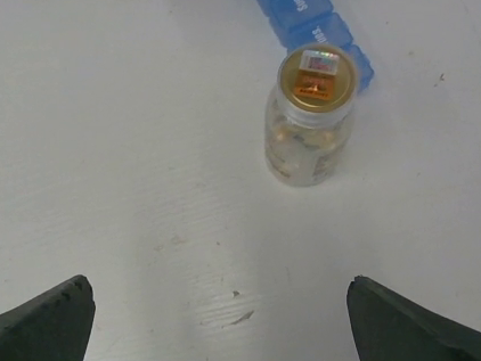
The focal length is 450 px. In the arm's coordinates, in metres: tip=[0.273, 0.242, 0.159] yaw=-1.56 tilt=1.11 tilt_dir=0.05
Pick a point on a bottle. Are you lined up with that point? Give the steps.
Bottle: pixel (308, 116)
Where the gripper would land if lowered straight down: (240, 309)
Error right in the picture: about 0.038 m
Error up in the picture: about 0.088 m
Picture right, in the arm's axes = (cos(yaw), sin(yaw)) = (cos(-1.56), sin(-1.56)) = (0.011, -1.000)
Picture up, in the arm's axes = (-sin(yaw), cos(yaw)) = (1.000, 0.011)
Move = error right * picture right + error up * picture up = 0.038 * (0.011, -1.000) + 0.088 * (1.000, 0.011) = (0.088, -0.037) m
Target = tip + move = (0.273, 0.242) + (0.088, -0.037) = (0.361, 0.205) m
Distance to move = sqrt(0.088^2 + (-0.037)^2) = 0.095 m
Lined up (within 0.02 m)? 0.095 >= 0.02, so no
